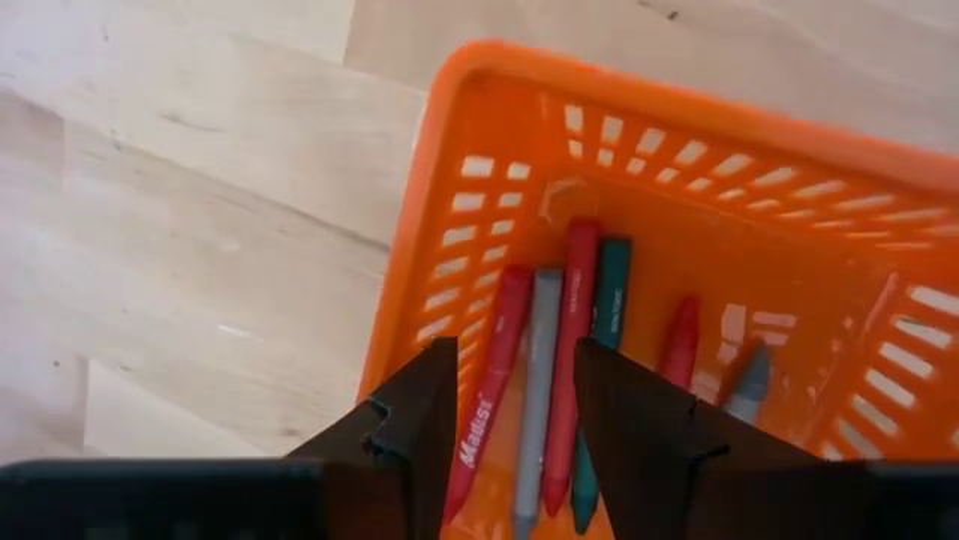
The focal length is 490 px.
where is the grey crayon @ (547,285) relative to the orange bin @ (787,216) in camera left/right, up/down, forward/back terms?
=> left: 0.053 m, then down: 0.016 m, then forward: 0.020 m
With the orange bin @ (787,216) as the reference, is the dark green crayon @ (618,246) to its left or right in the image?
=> left
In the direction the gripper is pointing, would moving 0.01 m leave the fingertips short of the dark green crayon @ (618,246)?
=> yes
